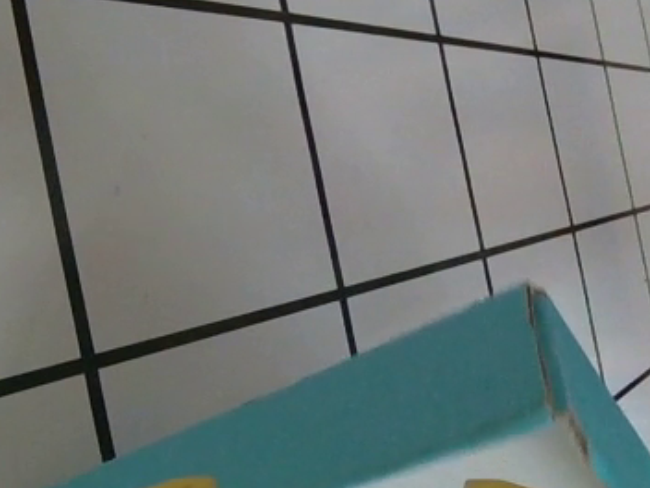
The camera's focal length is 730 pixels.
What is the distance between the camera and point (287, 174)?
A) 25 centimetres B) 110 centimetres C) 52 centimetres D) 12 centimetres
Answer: A)
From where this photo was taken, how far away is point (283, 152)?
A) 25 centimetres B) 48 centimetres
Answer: A)
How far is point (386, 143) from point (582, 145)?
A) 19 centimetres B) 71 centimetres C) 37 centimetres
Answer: A)
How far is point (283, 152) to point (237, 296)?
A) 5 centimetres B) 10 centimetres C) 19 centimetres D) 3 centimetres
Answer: A)
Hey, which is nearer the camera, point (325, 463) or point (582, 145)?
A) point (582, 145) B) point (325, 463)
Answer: B)
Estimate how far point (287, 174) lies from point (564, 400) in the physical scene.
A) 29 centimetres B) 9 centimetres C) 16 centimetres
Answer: C)
